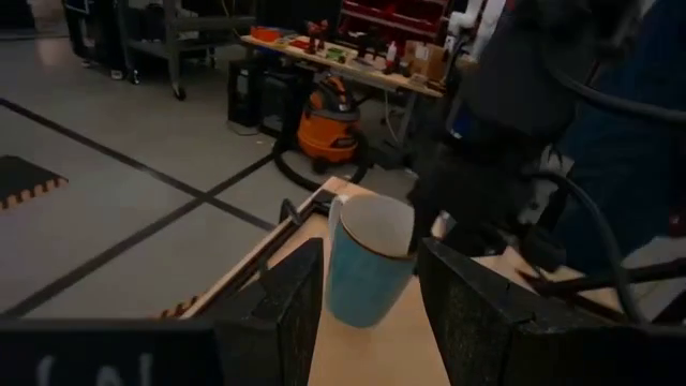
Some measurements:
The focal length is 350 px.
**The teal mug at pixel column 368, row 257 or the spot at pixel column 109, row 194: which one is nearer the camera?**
The teal mug at pixel column 368, row 257.

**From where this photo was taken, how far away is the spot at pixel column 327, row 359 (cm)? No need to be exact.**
About 37 centimeters.

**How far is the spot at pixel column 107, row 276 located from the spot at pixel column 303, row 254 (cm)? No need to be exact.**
About 183 centimeters.

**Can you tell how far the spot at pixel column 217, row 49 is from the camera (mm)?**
About 4249 millimeters.

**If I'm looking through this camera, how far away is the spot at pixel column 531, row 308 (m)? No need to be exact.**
About 0.06 meters.

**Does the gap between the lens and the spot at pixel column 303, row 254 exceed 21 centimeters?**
No.

